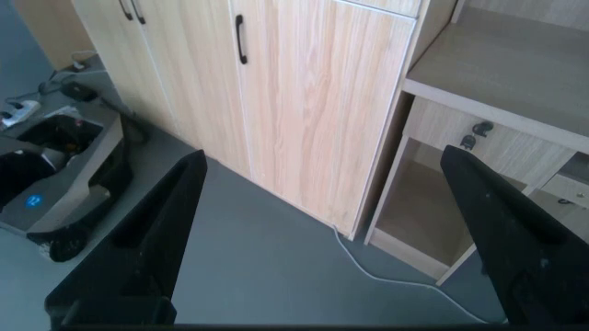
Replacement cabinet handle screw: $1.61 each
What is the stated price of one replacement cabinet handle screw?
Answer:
$1.61
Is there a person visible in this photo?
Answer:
No, there is not.
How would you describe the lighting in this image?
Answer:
The lighting is rather dim and even, with the light wood surfaces appearing brightest.
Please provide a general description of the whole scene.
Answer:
The photo shows an indoor area with a plain grey floor and light wood-grain furniture, including tall cabinet doors with black handles and a unit with a drawer and an open compartment. A dark wheeled device stands on the left, and a pale cable runs across the floor. Two black gripper fingers frame the view on either side.
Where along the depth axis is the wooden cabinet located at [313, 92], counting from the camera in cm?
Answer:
71.1
